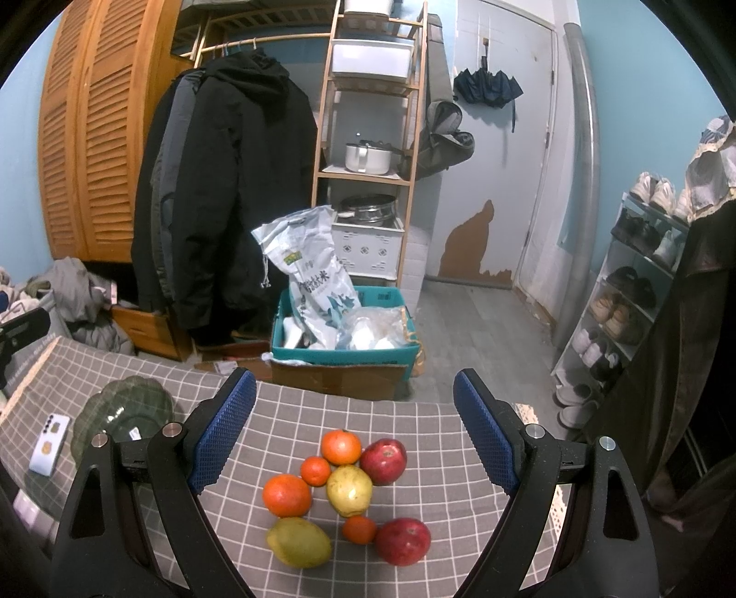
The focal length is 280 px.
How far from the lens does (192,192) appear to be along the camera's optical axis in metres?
0.561

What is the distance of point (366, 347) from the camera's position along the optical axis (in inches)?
26.61

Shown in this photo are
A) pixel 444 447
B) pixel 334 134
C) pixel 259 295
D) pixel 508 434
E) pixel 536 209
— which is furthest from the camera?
pixel 536 209

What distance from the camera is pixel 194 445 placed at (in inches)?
2.50

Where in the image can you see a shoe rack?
(620, 299)

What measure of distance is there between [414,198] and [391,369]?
73.3 cm

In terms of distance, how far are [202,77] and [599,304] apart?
5.098 ft

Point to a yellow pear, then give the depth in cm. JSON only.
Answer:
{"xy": [349, 490], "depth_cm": 30.6}

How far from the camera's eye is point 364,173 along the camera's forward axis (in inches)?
31.79

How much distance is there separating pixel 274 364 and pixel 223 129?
0.593 meters

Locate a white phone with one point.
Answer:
(48,444)

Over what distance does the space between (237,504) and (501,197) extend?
6.113 ft

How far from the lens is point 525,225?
1.595m

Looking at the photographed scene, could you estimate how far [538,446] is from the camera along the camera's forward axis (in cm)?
6.2

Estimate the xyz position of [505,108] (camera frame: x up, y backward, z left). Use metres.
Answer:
(1.110, -1.223, -0.880)

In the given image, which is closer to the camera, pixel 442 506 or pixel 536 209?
pixel 442 506

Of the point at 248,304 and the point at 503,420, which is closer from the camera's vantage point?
the point at 503,420

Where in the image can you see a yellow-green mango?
(298, 542)

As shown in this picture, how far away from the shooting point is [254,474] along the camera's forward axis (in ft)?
1.133

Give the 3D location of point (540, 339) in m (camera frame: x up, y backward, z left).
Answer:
(-0.234, -1.342, -1.038)

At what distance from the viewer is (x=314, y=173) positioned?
78.0cm
